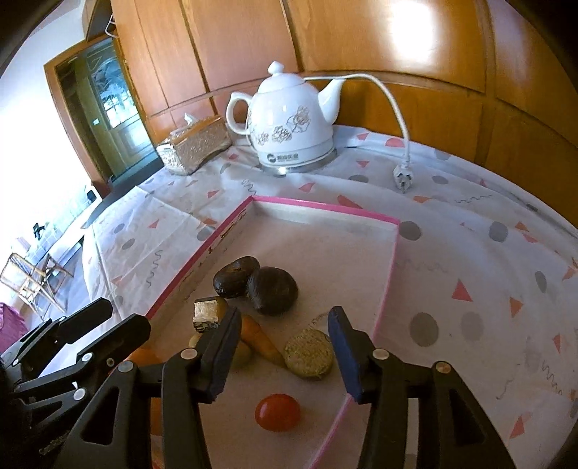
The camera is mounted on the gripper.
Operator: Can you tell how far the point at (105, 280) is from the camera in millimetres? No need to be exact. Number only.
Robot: 280
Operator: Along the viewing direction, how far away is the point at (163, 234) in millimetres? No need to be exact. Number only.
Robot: 327
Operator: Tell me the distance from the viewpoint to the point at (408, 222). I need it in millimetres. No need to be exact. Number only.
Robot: 232
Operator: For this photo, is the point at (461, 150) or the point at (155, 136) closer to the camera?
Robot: point at (461, 150)
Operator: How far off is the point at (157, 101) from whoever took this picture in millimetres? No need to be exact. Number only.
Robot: 779
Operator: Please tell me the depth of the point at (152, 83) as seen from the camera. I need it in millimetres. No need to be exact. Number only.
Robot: 690
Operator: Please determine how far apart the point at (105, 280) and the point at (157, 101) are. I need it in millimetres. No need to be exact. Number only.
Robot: 992
